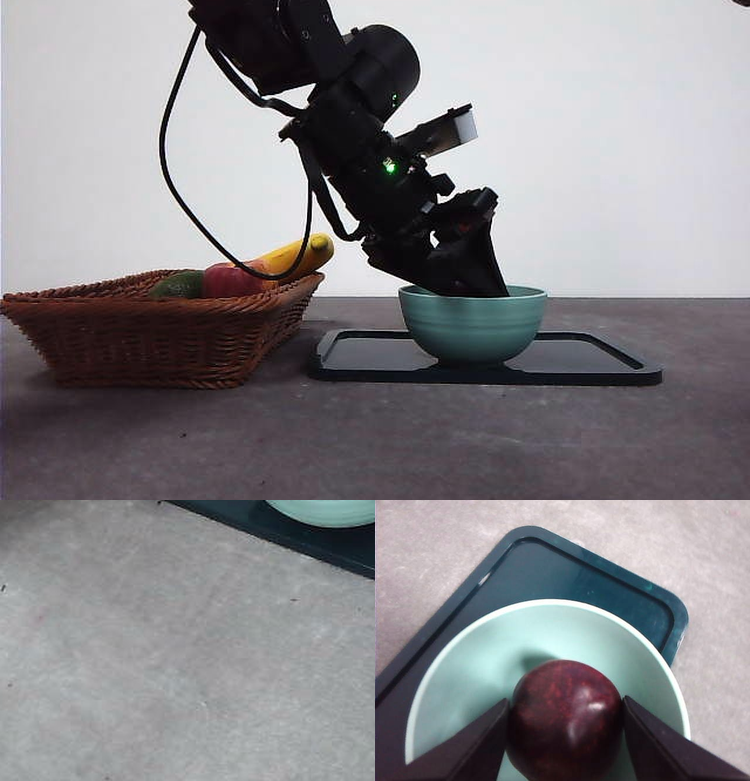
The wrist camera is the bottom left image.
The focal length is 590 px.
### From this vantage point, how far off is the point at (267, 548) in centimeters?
Estimated at 36.1cm.

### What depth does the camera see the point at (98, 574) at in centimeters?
About 38.7cm from the camera.

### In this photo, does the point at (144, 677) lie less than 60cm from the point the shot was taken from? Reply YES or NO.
YES

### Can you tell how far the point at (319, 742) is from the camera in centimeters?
The point at (319, 742) sits about 30.2cm away.

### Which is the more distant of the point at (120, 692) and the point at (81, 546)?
That's the point at (81, 546).

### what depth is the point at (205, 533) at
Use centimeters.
The depth is 37.9cm.

